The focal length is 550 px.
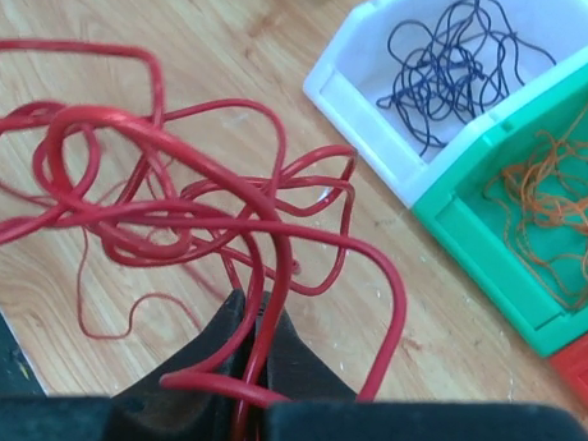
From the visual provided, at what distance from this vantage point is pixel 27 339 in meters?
0.349

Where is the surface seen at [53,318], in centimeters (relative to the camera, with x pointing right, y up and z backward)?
(-15.9, -6.5, -35.6)

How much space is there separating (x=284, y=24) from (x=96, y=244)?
0.782 ft

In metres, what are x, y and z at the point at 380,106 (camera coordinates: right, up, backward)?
(0.065, 0.086, -0.422)

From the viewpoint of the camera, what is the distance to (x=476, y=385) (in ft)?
1.128

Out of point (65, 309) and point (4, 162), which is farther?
point (4, 162)

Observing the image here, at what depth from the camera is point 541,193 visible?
1.283ft

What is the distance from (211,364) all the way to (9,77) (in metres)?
0.431

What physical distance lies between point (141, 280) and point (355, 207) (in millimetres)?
157

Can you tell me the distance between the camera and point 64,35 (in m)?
0.457

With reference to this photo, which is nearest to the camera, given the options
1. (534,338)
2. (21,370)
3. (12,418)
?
(12,418)

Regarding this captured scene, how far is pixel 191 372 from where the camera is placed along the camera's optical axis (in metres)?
0.088

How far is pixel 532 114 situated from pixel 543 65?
11.7 cm

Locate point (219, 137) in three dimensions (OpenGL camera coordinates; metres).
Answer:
(-0.057, 0.063, -0.417)

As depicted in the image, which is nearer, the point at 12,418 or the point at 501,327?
the point at 12,418

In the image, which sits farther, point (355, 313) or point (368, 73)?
point (368, 73)

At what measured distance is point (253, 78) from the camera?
0.440 meters

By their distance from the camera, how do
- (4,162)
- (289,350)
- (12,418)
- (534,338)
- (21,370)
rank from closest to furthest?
(12,418) → (289,350) → (534,338) → (21,370) → (4,162)

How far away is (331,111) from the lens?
38.9 cm

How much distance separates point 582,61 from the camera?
352mm

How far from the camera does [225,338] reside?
105 mm

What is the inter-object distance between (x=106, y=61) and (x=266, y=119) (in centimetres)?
14.3

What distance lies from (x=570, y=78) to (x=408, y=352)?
0.198m
